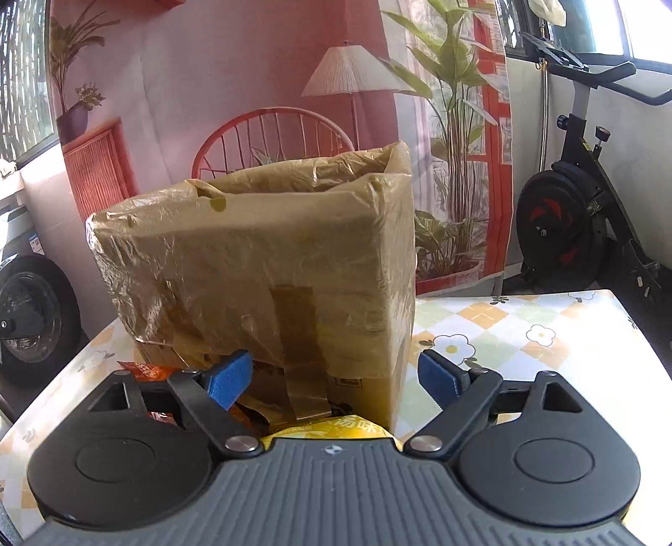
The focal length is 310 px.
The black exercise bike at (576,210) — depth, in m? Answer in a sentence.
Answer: The camera is separated from the black exercise bike at (576,210) by 0.796 m.
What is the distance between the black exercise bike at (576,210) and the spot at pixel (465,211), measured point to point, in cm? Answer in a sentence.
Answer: The distance of the black exercise bike at (576,210) from the spot at pixel (465,211) is about 42.7 cm.
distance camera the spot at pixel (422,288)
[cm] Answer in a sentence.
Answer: The depth of the spot at pixel (422,288) is 93.5 cm.
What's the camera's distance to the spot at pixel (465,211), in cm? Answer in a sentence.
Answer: The estimated depth of the spot at pixel (465,211) from the camera is 84.4 cm.
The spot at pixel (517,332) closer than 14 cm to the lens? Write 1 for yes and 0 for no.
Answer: 0
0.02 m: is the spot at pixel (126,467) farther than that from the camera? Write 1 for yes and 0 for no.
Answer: 1
